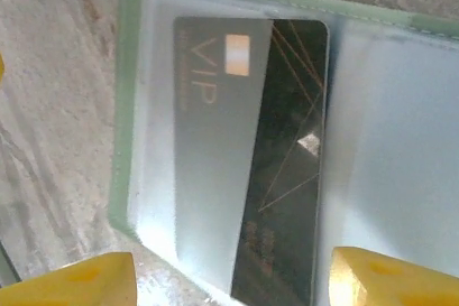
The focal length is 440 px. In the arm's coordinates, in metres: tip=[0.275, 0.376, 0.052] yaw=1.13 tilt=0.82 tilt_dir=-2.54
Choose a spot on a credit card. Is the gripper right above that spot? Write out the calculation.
Credit card: pixel (250, 81)
Where the gripper would land: (315, 230)
Error right in the picture ≈ -0.019 m
Error up in the picture ≈ 0.040 m
Picture right, in the arm's axes = (cos(yaw), sin(yaw)) = (cos(1.13), sin(1.13)) = (0.427, 0.904)
Picture up, in the arm's axes = (-sin(yaw), cos(yaw)) = (-0.904, 0.427)
Move = error right × picture right + error up × picture up = -0.019 × (0.427, 0.904) + 0.040 × (-0.904, 0.427) = (-0.044, 0.000) m
Target = tip + move = (0.275, 0.376) + (-0.044, 0.000) = (0.231, 0.376) m
Length of the move = √((-0.044)² + 0.000²) = 0.044 m
Lined up (within 0.02 m)? 0.044 ≥ 0.02, so no
